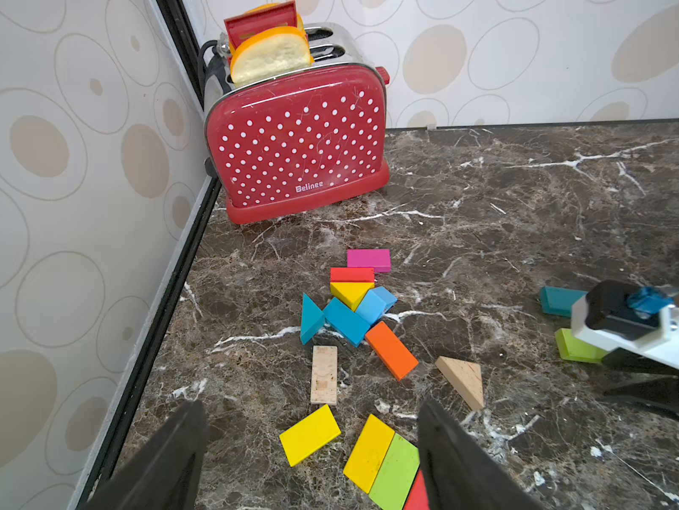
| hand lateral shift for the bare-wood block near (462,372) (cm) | right 16 |
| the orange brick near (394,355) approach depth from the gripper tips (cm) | 18 |
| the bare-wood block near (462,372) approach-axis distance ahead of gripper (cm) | 15 |
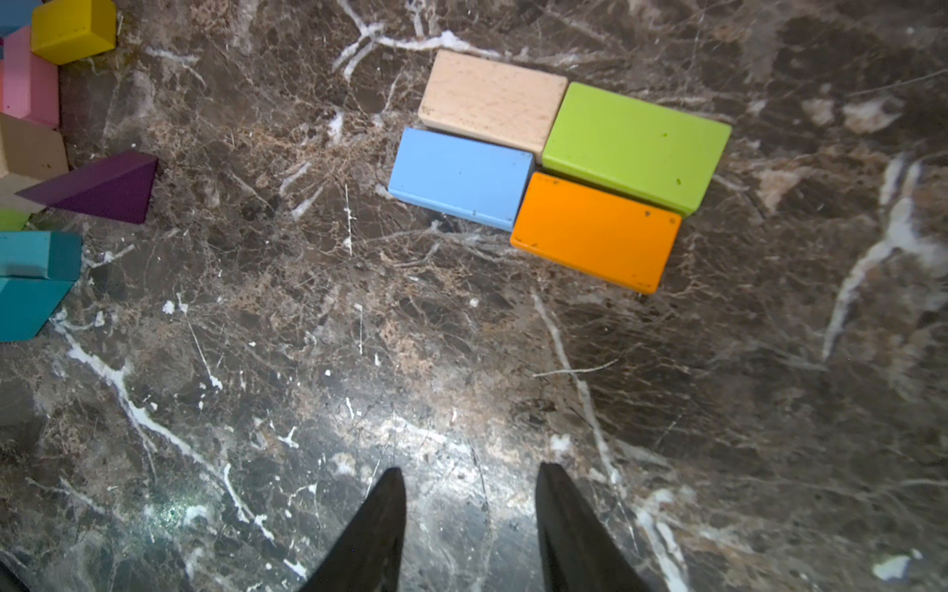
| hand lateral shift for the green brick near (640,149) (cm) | right 6 |
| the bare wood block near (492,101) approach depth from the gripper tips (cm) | 10 |
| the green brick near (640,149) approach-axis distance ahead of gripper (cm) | 7 |
